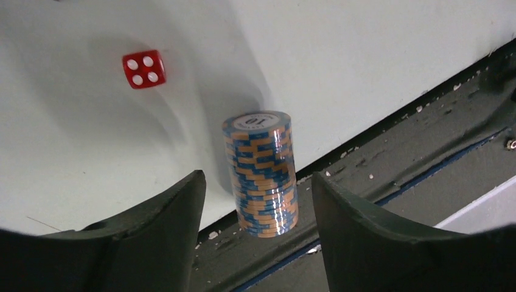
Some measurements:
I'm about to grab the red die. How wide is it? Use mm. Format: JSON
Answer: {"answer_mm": 19}
